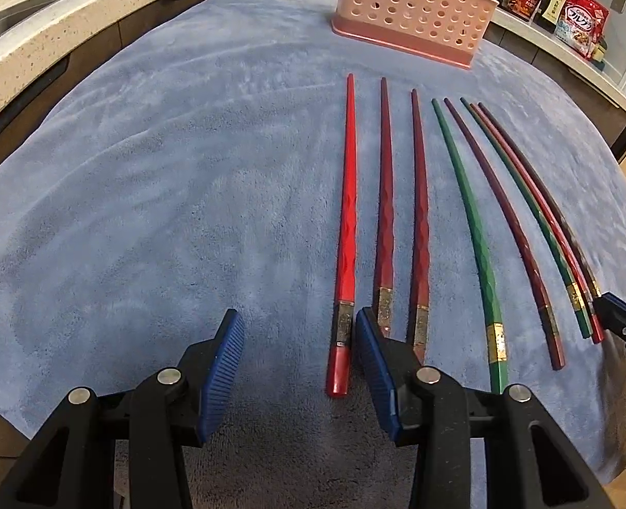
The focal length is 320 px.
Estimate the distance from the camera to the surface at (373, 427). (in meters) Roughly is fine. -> around 0.11 meters
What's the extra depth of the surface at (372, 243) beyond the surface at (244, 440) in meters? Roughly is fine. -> around 0.05 meters
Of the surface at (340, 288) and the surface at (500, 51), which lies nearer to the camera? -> the surface at (340, 288)
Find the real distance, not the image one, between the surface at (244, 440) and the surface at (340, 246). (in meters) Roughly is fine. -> around 0.09 meters
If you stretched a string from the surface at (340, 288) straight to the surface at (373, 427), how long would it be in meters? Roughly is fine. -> around 0.06 meters
